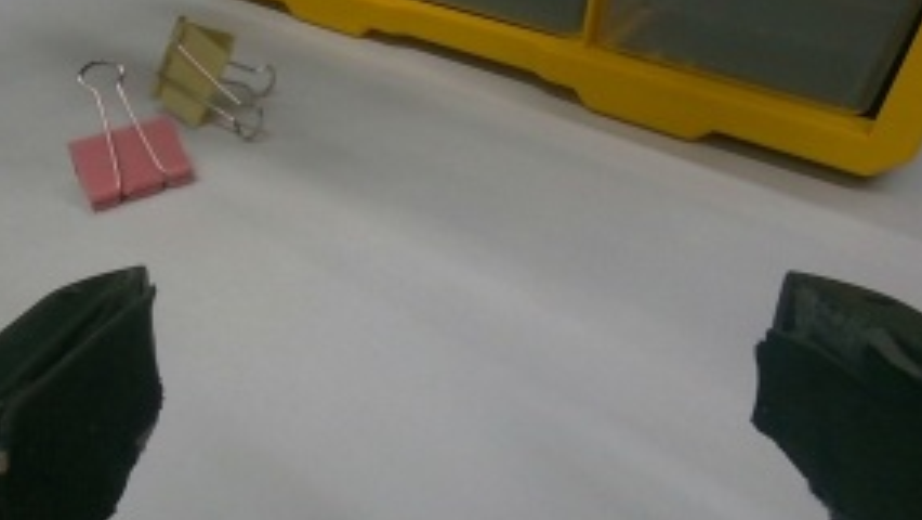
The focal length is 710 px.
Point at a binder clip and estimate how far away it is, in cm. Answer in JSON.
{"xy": [196, 95], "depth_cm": 31.3}
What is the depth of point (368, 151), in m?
0.307
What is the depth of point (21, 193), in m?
0.288
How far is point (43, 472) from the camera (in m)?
0.067
